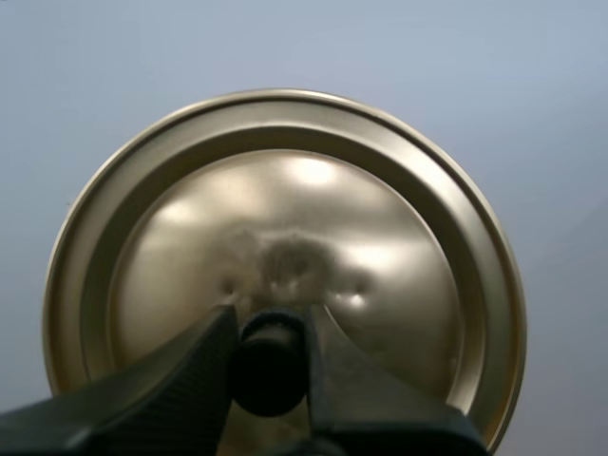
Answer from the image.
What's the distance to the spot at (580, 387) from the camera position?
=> 555 millimeters
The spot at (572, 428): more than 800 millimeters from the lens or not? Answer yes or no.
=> no
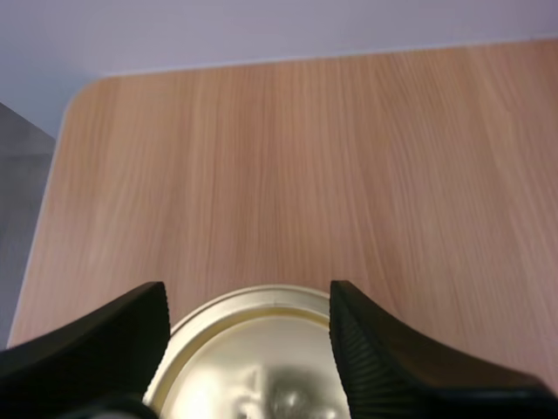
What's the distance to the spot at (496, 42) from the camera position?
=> 332 millimeters
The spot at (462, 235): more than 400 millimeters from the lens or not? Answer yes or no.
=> no
